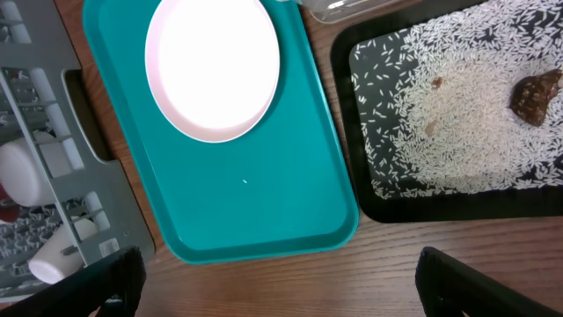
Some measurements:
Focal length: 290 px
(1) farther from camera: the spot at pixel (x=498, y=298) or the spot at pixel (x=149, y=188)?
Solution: spot at pixel (x=149, y=188)
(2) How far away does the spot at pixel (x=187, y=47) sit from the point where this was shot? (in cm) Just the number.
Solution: 35.5
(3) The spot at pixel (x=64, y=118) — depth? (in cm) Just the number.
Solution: 40.4
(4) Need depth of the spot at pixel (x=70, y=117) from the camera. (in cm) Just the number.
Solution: 41.4
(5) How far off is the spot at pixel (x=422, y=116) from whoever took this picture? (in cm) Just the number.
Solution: 27.6
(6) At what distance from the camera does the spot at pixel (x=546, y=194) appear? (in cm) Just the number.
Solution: 25.0
